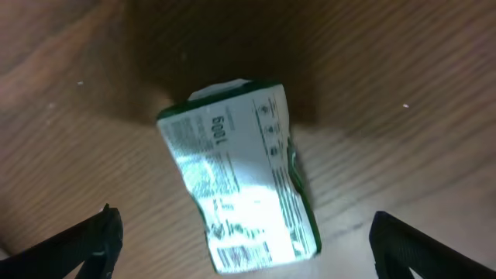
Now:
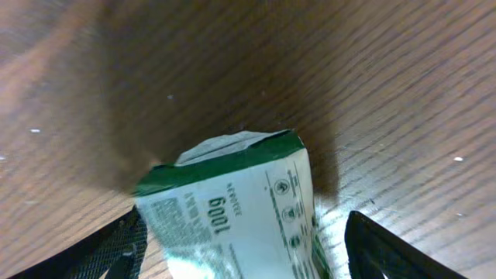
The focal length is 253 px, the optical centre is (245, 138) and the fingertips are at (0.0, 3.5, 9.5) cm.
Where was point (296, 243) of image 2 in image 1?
[274, 152]
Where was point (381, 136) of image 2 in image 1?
[346, 86]
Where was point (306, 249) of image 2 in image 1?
[282, 159]
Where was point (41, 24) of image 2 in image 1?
[89, 1]
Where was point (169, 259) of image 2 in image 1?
[183, 166]
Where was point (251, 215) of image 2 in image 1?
[242, 130]
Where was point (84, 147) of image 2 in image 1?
[117, 95]
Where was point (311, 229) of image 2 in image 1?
[287, 147]
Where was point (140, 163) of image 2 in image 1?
[160, 104]
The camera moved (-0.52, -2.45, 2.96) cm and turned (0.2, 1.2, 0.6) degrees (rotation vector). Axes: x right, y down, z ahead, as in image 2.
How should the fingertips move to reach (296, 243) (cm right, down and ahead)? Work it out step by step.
Match in image 1: (274, 152)
Lens distortion: small
Corrected for the turn = (274, 152) rotated by (-0.2, -1.2, -0.6) degrees = (269, 153)
Shift in y = 153 − 243 = -90 px
Pixels from centre = 153 − 138 = 15 px
Depth = (focal length × move down − pixels from centre × move ahead) / shift = (253 × (-2.45) − 15 × 2.96) / (-90) = (-619.85 − 44.4) / (-90) = -664.25 / (-90) = 7.4 cm
Right of the camera = (x − centre x) × depth / focal length = (296 − 245) × 7.4 / 253 = 1.5 cm
Down from the camera = (y − centre y) × depth / focal length = (243 − 138) × 7.4 / 253 = 3.1 cm
Offset = (right, down, depth) − fingertips = (1.5, 3.1, 7.4) − (0.0, 3.5, 9.5) = (1.5, -0.4, -2.1) cm
Is that point where the fingertips would close? maybe
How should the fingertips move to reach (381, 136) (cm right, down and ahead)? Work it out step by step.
Match in image 1: (346, 86)
Lens distortion: small
Corrected for the turn = (346, 86) rotated by (-0.2, -1.2, -0.6) degrees = (339, 86)
Shift in y = 86 − 136 = -50 px
Pixels from centre = 86 − 138 = -52 px
Depth = (focal length × move down − pixels from centre × move ahead) / shift = (253 × (-2.45) − (-52) × 2.96) / (-50) = (-619.85 − (-153.92)) / (-50) = -465.93 / (-50) = 9.3 cm
Right of the camera = (x − centre x) × depth / focal length = (381 − 245) × 9.3 / 253 = 5.0 cm
Down from the camera = (y − centre y) × depth / focal length = (136 − 138) × 9.3 / 253 = -0.1 cm
Offset = (right, down, depth) − fingertips = (5.0, -0.1, 9.3) − (0.0, 3.5, 9.5) = (5.0, -3.6, -0.2) cm
Is that point where the fingertips would close? no
